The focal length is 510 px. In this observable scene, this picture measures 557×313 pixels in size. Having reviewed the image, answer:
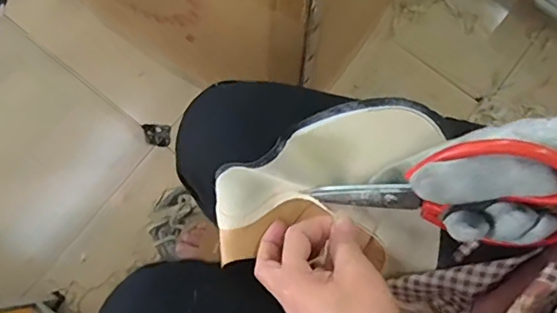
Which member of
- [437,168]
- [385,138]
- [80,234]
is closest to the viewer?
[437,168]

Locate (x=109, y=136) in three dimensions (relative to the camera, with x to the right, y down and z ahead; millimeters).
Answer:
(-358, -43, 1085)

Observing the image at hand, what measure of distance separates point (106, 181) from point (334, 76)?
52.9 cm

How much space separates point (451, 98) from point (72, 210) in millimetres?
833

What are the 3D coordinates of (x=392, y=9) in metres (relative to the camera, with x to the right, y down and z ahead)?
(0.249, -0.321, 1.125)

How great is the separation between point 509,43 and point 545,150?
3.039 ft

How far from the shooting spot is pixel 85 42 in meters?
1.086

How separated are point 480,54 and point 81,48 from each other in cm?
85.8

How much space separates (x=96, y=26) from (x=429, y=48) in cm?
71.4

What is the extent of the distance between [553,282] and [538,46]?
92.8 centimetres

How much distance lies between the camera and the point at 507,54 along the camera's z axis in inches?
43.92

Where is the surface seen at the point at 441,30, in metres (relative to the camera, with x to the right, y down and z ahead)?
(0.360, -0.277, 1.133)

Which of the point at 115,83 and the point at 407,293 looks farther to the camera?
the point at 115,83

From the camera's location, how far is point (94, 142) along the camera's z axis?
108.7 centimetres

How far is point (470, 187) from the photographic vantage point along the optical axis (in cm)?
31.2

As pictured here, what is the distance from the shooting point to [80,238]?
3.400 ft

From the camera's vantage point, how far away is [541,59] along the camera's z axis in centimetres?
110.8

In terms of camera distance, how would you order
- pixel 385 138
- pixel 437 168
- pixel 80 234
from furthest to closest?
pixel 80 234
pixel 385 138
pixel 437 168

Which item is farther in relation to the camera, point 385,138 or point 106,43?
point 106,43

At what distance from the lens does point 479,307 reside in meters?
0.371

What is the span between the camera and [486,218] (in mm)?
343

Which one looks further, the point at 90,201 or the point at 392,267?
the point at 90,201

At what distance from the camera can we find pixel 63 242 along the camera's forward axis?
3.411 ft
